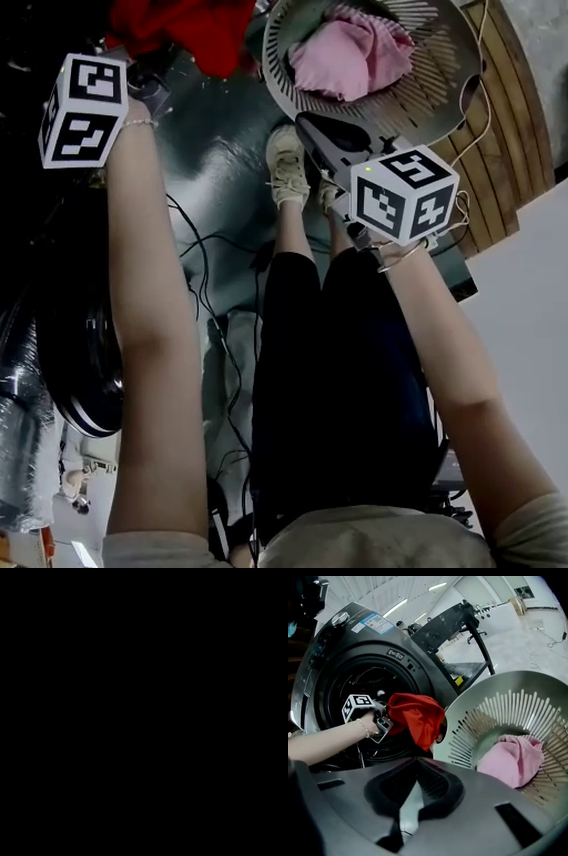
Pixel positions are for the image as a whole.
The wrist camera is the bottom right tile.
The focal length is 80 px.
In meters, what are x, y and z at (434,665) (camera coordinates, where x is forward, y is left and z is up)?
(0.305, -0.031, 0.205)

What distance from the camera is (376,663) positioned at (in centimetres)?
21.7

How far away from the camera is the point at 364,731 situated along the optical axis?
0.187 metres

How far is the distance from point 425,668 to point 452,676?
21.31 inches

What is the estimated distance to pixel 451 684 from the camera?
0.565 metres

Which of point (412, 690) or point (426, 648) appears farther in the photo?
point (426, 648)

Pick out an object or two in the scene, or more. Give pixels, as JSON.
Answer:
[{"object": "pink garment", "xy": [515, 759]}, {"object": "pale slotted laundry basket", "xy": [499, 694]}, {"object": "red garment", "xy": [419, 716]}, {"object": "dark washing machine", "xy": [346, 641]}]

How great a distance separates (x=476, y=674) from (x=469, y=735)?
1.857 feet

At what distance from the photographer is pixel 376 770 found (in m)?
0.060

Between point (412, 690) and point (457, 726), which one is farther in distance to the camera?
point (412, 690)

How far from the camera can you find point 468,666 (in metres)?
0.731

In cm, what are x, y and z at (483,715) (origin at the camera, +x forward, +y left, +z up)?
(29.3, -21.4, 0.1)

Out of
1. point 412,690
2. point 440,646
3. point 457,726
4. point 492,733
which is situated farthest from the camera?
point 440,646

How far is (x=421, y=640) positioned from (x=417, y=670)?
0.805 feet

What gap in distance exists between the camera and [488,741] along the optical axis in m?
0.360

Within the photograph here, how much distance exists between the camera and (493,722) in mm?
322

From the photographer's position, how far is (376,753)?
0.329 metres

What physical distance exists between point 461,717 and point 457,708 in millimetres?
42
